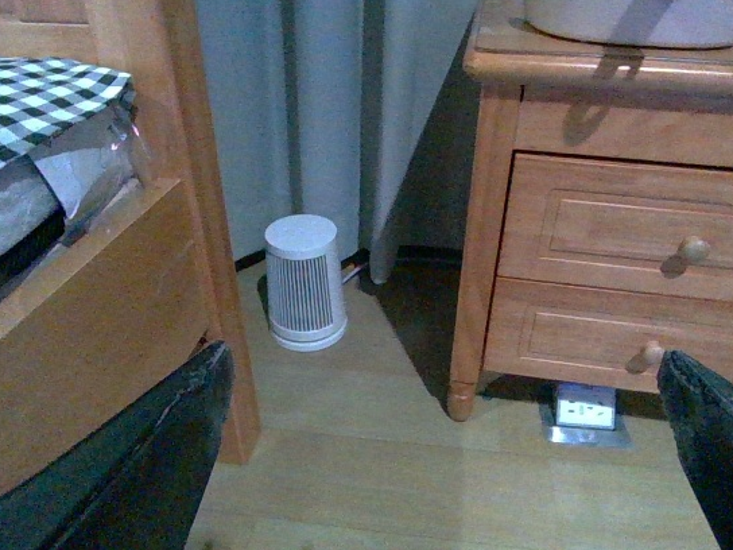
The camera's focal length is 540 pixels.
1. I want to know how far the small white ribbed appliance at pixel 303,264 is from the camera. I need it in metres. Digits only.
0.817
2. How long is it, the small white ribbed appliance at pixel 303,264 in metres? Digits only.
0.224
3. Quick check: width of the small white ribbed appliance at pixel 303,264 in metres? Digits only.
0.113
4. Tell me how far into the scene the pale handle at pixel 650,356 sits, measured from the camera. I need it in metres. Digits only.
0.620
